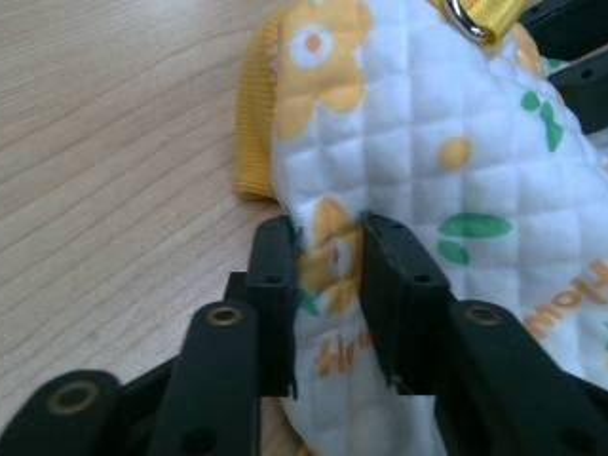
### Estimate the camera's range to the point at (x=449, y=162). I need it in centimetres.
8.8 centimetres

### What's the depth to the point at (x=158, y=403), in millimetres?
64 millimetres

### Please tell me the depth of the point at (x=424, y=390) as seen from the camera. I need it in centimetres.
7.9 centimetres

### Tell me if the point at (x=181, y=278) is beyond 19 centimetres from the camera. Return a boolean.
false

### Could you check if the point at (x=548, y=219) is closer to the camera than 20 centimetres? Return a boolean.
true

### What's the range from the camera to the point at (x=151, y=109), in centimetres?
14.1 centimetres

